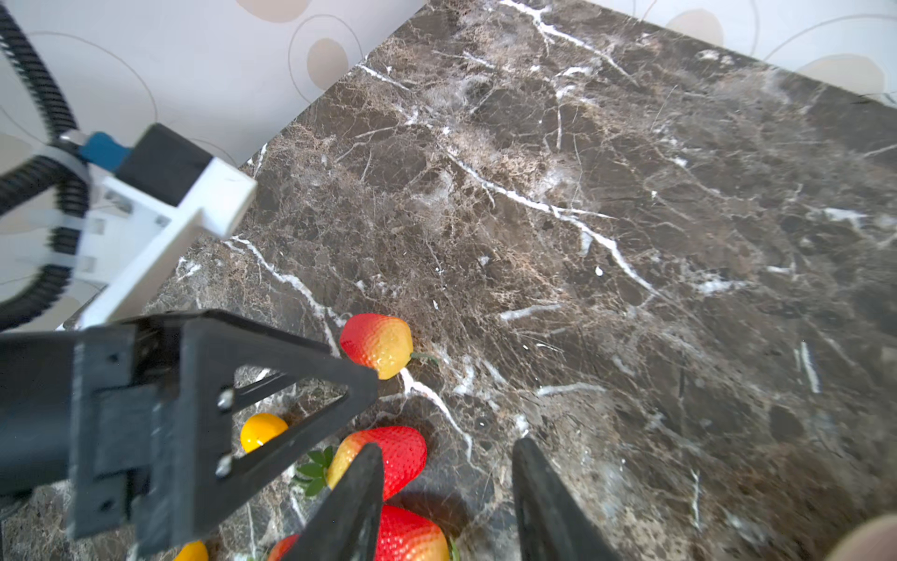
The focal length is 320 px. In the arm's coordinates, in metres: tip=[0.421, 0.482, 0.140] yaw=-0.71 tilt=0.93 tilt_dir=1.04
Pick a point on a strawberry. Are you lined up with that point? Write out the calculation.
Strawberry: at (400, 441)
Going straight down, the gripper lands at: (490, 445)
Gap right in the image ≈ -0.054 m
Gap up in the image ≈ 0.003 m
Image right, in the arm's axes = (cos(yaw), sin(yaw)) = (cos(-0.71), sin(-0.71)) = (0.758, -0.652)
Image up, in the arm's axes = (-sin(yaw), cos(yaw)) = (0.652, 0.758)
Move = gap right × image right + gap up × image up = -0.054 × (0.758, -0.652) + 0.003 × (0.652, 0.758) = (-0.039, 0.037) m
Goal = tip + move = (0.421, 0.482) + (-0.039, 0.037) = (0.382, 0.519) m
Distance to move = √((-0.039)² + 0.037²) = 0.054 m
Lined up (within 0.02 m)? 0.054 ≥ 0.02, so no
